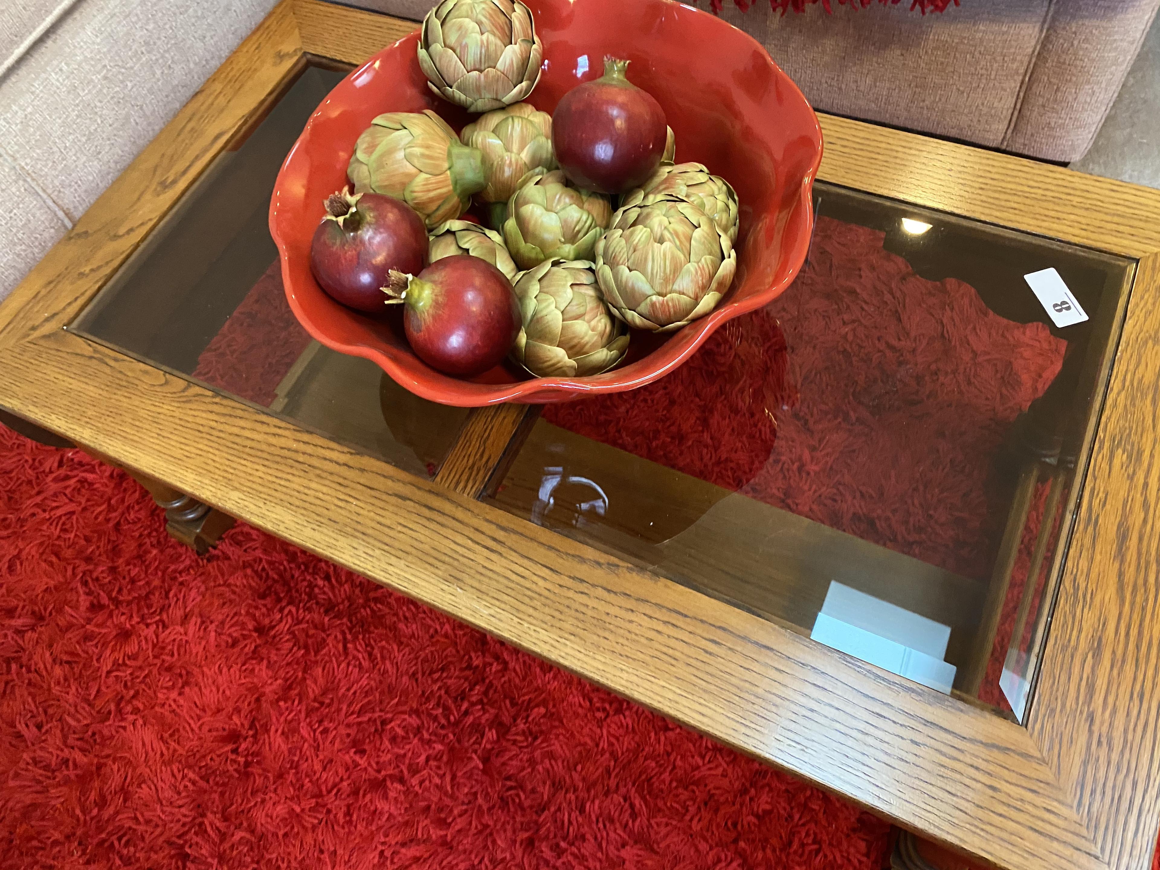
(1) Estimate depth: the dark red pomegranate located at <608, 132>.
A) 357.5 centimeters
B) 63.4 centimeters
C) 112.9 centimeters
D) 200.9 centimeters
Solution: B)
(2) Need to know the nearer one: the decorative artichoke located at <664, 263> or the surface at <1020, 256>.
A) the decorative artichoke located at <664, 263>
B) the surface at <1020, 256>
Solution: A)
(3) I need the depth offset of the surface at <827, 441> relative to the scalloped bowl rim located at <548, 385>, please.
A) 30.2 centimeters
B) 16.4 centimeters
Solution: B)
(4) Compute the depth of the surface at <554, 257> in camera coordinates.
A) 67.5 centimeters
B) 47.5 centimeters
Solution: A)
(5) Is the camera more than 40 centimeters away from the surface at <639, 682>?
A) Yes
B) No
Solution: A)
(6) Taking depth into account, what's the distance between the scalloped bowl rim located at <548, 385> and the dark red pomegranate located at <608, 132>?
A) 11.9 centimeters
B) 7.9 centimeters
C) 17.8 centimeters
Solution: C)
